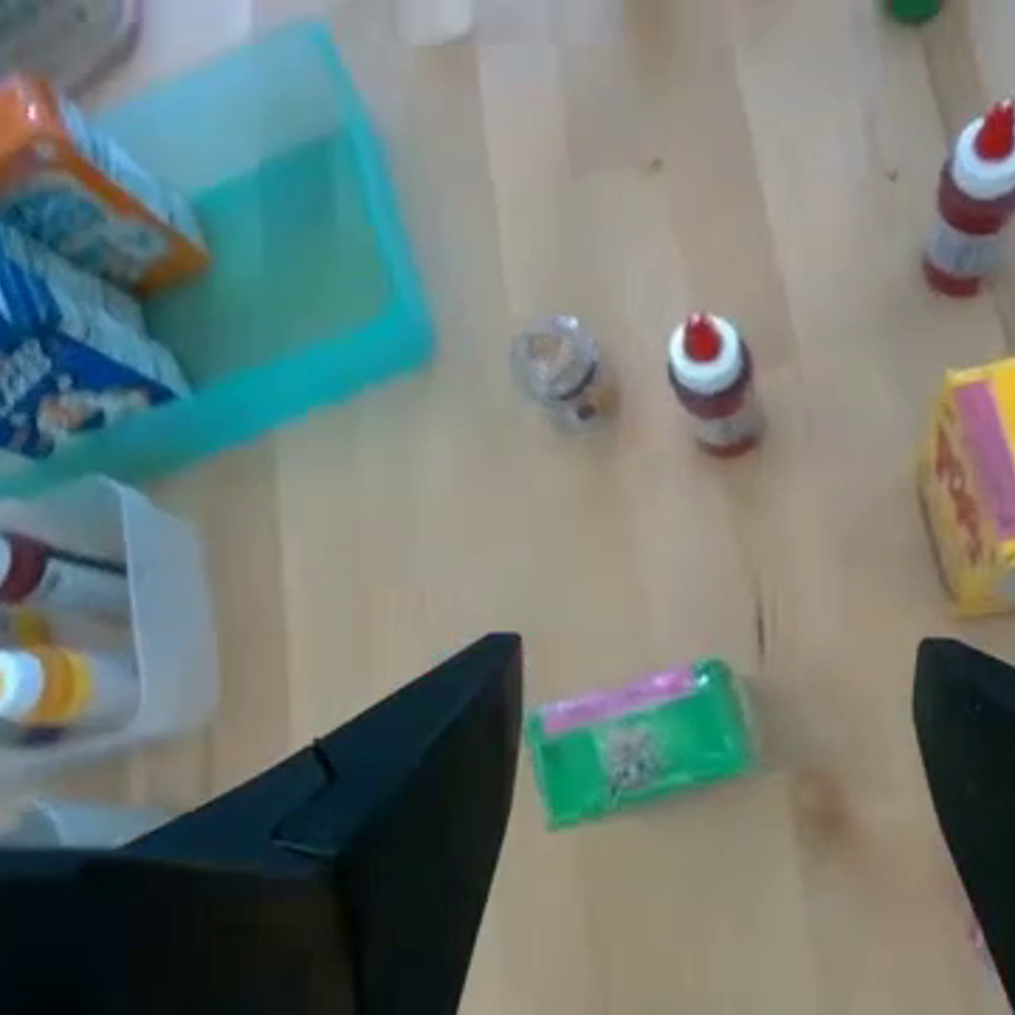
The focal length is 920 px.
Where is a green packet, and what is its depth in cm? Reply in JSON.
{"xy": [644, 742], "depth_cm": 29.6}
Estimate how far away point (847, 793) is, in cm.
39.8
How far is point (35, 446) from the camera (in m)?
0.458
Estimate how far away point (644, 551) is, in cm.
43.9
